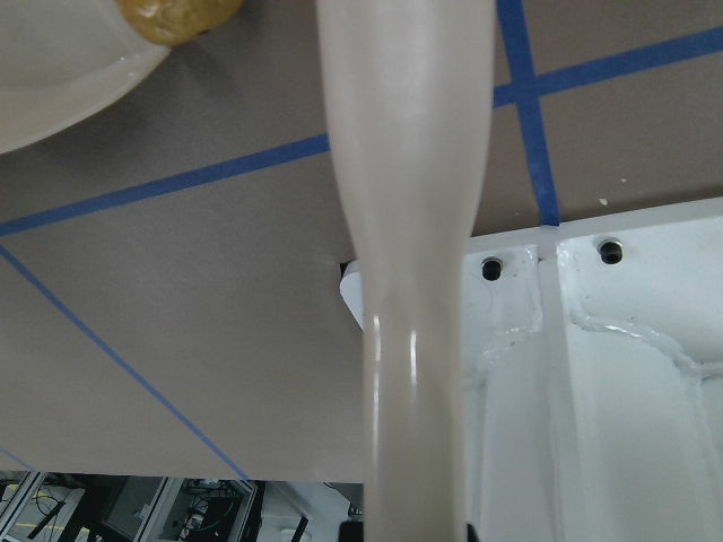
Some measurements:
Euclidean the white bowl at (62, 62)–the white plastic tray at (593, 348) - 13.0 inches.
